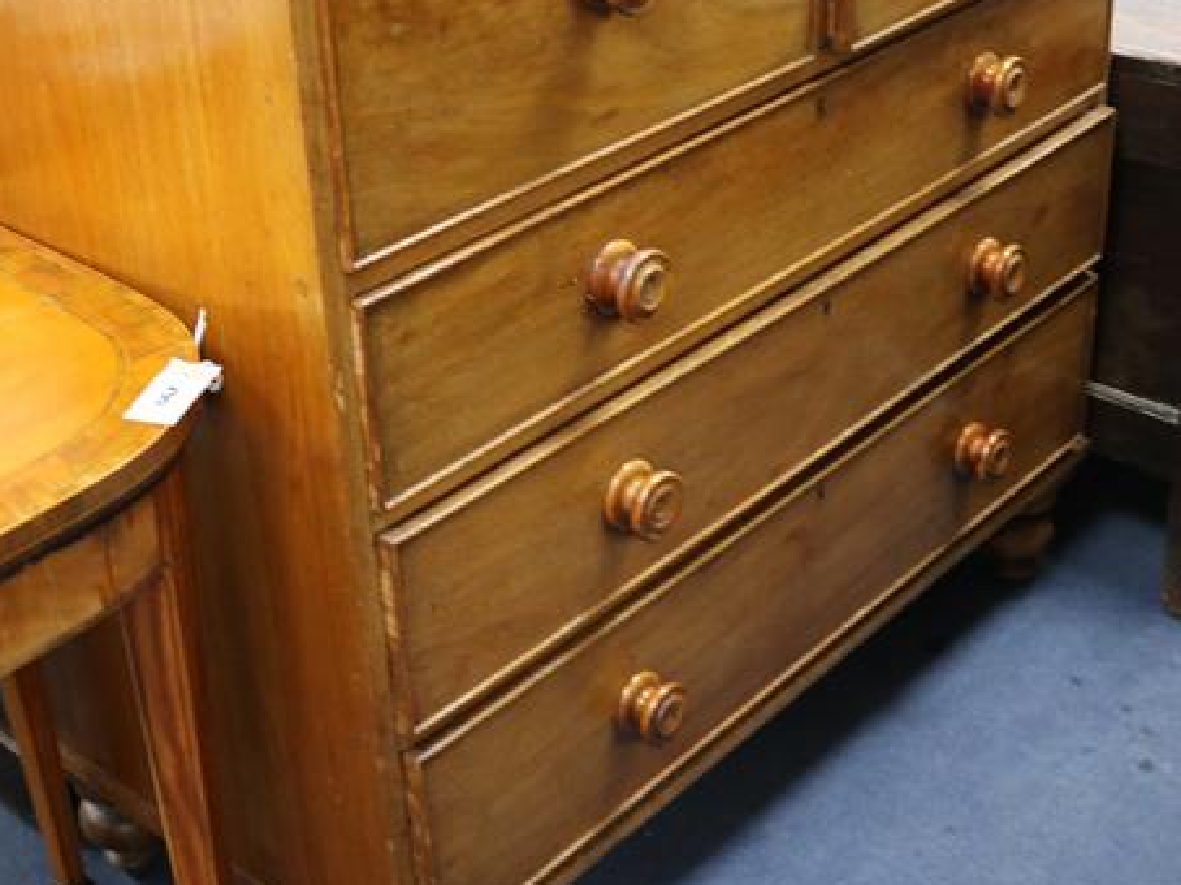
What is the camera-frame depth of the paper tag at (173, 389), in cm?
117.4
